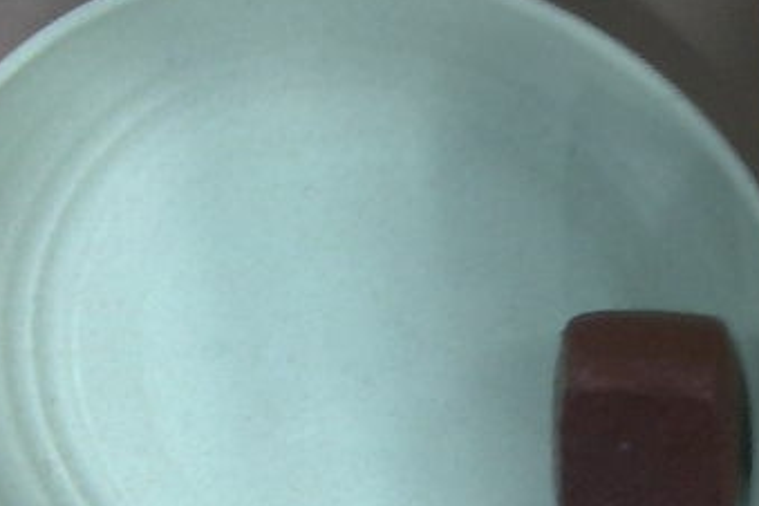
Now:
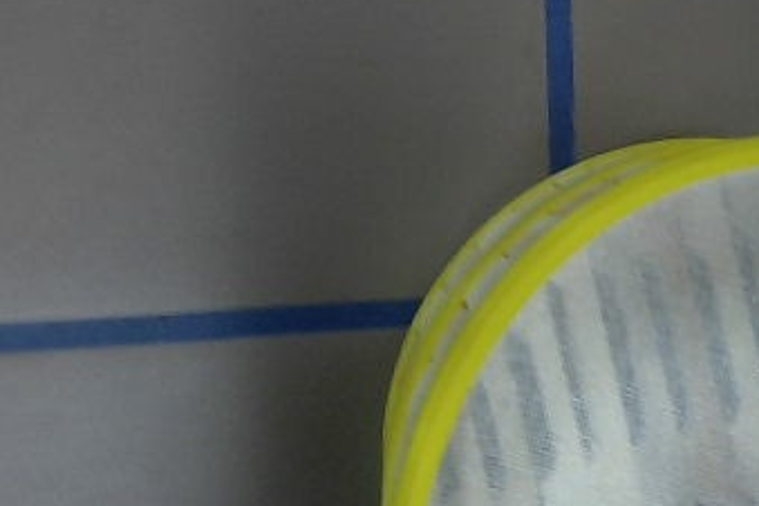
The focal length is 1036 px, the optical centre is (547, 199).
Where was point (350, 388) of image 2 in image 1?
out of view
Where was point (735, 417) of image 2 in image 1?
out of view
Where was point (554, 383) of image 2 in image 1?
out of view
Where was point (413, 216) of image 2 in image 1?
out of view
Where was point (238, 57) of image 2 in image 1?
out of view
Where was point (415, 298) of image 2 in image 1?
out of view
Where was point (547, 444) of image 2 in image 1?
out of view
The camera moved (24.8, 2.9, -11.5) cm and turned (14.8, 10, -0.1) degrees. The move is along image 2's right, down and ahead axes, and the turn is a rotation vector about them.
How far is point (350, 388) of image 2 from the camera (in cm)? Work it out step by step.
Match in image 1: out of view, so can't triangulate
Depth by eye ≈ 36.8 cm
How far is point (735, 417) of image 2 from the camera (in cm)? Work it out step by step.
Match in image 1: out of view, so can't triangulate
Depth by eye ≈ 30.0 cm
